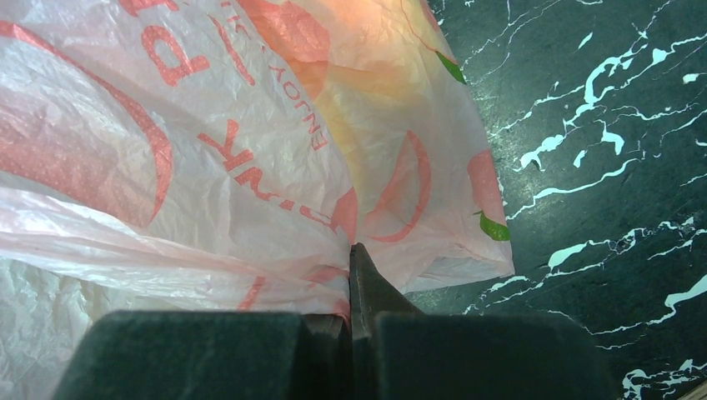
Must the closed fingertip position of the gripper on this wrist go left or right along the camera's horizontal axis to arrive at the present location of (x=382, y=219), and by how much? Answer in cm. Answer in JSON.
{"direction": "right", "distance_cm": 2.2}

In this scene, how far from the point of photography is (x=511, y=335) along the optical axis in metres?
0.033

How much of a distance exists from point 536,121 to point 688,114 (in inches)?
3.15

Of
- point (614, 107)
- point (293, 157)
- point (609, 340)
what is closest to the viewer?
point (293, 157)

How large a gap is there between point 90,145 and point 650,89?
0.317 m

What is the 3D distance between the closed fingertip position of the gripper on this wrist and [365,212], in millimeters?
39

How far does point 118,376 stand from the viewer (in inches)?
1.21

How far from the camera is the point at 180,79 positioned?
0.194 metres

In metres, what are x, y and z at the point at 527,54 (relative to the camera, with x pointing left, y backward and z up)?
(-0.106, -0.219, 0.091)

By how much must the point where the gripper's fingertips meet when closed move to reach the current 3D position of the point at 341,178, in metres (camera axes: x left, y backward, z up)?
(-0.002, -0.027, 0.030)

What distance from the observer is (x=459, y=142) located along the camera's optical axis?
7.86 inches

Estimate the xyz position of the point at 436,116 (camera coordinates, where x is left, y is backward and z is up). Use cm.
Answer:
(-4.5, -19.8, 4.8)

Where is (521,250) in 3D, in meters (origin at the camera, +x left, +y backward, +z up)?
(-0.114, -0.245, -0.032)

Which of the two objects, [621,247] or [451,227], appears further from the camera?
[621,247]

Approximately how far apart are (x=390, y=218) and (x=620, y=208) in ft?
0.500

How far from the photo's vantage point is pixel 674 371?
0.238 metres

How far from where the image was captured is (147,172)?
0.628ft

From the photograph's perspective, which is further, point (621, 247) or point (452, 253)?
point (621, 247)

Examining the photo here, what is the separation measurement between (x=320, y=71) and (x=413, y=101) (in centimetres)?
5.4

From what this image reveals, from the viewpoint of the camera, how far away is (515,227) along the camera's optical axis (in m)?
0.243

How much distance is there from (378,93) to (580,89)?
0.125m

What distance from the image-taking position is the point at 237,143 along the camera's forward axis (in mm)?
190

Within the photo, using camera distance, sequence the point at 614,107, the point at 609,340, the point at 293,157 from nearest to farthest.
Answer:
the point at 293,157
the point at 614,107
the point at 609,340

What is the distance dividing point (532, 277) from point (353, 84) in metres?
0.176

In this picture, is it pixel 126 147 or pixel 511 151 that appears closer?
pixel 126 147

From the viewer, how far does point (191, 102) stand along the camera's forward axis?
0.636 feet

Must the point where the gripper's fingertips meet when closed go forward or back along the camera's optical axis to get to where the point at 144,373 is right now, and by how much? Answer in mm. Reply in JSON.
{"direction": "back", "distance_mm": 118}
